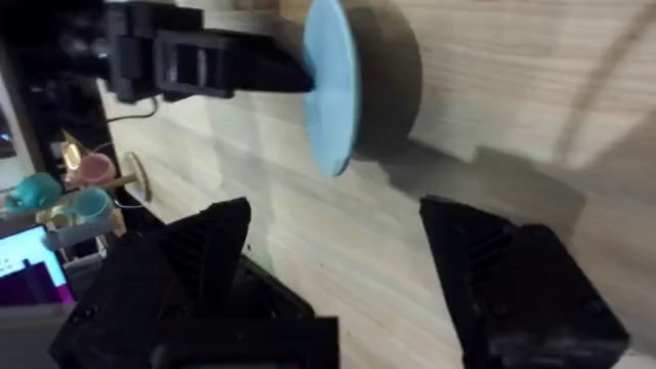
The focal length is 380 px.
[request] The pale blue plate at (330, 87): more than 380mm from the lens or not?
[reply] nope
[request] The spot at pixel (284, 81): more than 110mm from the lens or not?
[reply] yep
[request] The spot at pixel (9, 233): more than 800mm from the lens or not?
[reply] yep
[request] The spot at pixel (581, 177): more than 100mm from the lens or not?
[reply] yep
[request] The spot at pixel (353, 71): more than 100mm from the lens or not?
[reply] yep
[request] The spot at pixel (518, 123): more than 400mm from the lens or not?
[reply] nope
